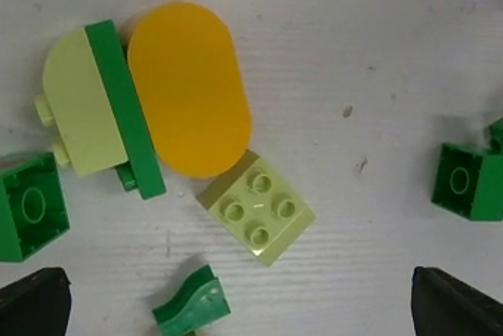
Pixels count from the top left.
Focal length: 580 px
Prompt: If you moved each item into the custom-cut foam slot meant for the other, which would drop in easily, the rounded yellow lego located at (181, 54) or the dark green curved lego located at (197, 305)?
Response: the dark green curved lego

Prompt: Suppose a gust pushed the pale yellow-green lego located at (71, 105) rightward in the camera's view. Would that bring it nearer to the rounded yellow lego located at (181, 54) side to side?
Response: yes

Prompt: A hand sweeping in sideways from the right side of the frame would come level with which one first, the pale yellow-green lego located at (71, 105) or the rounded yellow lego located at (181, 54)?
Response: the rounded yellow lego

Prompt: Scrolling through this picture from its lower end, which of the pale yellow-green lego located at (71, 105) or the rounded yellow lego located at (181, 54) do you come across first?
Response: the pale yellow-green lego

